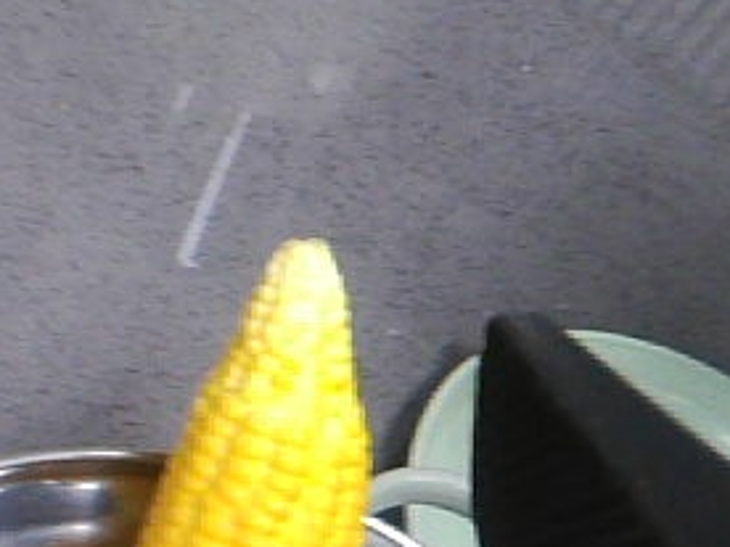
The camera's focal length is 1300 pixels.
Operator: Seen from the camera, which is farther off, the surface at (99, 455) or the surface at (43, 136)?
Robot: The surface at (43, 136) is deeper.
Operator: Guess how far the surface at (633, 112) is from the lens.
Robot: I'd say 65.8 centimeters.
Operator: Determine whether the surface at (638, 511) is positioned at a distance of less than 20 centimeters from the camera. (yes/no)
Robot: yes
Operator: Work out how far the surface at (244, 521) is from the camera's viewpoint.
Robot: Roughly 21.4 centimeters.
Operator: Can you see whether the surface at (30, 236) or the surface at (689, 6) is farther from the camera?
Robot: Probably the surface at (689, 6).
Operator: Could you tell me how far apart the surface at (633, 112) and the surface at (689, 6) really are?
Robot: About 11.8 centimeters.
